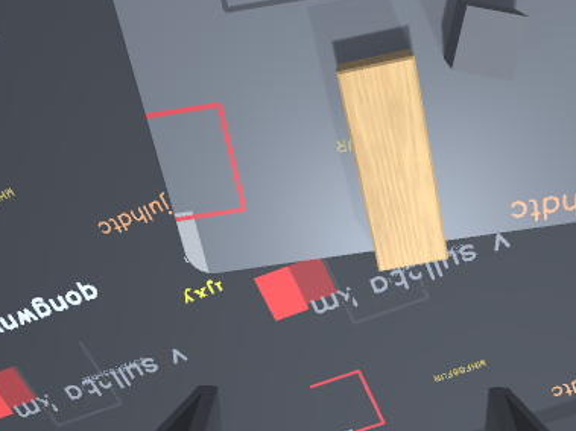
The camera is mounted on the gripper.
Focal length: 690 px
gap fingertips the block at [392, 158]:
23.9 centimetres
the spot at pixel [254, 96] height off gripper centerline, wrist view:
Up by 1.7 centimetres
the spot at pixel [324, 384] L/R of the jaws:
Left
